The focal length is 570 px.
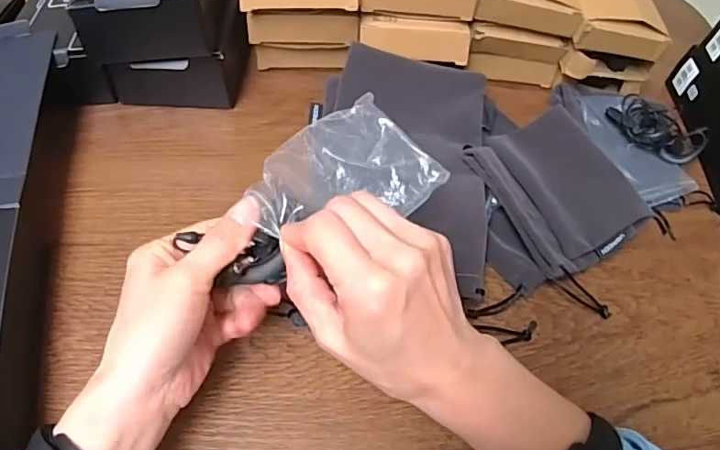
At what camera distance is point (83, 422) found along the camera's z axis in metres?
0.23

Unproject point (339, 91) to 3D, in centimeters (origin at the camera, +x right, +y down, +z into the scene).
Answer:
(-1.4, -10.3, 42.6)

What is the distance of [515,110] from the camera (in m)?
0.47

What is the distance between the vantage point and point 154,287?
10.17 inches

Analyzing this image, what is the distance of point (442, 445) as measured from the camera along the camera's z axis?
1.055 feet

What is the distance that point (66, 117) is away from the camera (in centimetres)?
39.9

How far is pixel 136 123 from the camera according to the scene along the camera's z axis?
43.8cm

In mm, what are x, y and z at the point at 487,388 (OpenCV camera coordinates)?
(64, 79, 264)

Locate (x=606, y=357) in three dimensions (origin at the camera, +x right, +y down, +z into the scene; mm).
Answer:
(175, 90, 359)

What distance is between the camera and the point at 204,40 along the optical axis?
1.255ft

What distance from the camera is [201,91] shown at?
42.4 centimetres

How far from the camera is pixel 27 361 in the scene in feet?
1.01

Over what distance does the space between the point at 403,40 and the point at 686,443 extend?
1.200 feet
